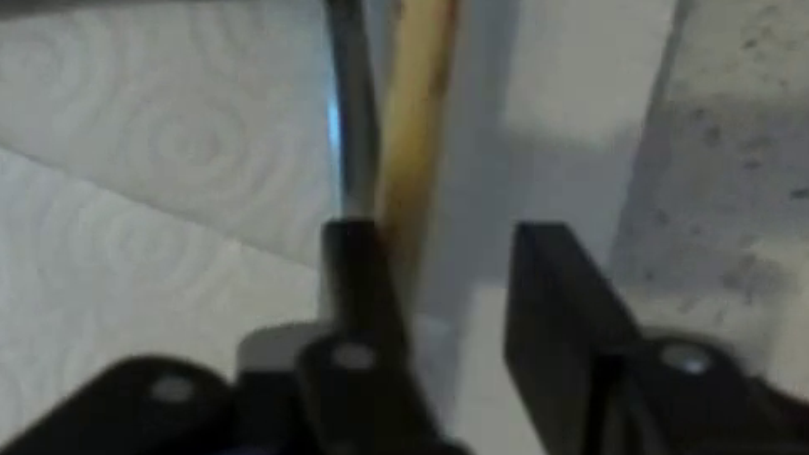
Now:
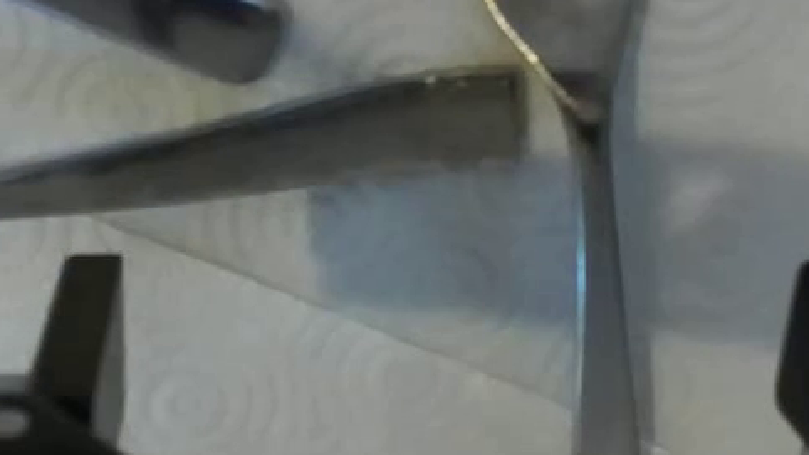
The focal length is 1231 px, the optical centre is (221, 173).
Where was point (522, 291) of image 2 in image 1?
[278, 148]
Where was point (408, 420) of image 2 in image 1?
[153, 292]
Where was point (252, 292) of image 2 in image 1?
out of view
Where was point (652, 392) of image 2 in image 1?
[428, 262]
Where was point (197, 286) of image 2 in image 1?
out of view
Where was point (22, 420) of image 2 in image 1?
on the gripper
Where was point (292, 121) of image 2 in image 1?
out of view
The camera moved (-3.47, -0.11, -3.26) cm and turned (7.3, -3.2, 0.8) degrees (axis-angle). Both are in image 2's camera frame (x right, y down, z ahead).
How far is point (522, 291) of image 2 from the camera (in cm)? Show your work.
Match in image 1: (278, 148)
Lens distortion: small
With the camera's turn undone = (278, 148) rotated by (-7.3, 3.2, -0.8) degrees = (348, 304)
Parallax in x = 348 - 522 = -174 px
Pixels from centre = 348 - 221 = 127 px
Depth = (focal length * move right - pixels from centre * move ahead) / parallax = (1231 * (-3.47) - 127 * (-3.26)) / (-174) = (-4271.57 - (-414.02)) / (-174) = -3857.55 / (-174) = 22.2 cm
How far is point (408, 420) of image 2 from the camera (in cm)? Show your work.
Match in image 1: (153, 292)
Lens distortion: small
With the camera's turn undone = (153, 292) rotated by (-7.3, 3.2, -0.8) degrees = (224, 453)
Parallax in x = 224 - 408 = -184 px
Pixels from centre = 224 - 221 = 3 px
Depth = (focal length * move right - pixels from centre * move ahead) / parallax = (1231 * (-3.47) - 3 * (-3.26)) / (-184) = (-4271.57 - (-9.78)) / (-184) = -4261.79 / (-184) = 23.2 cm
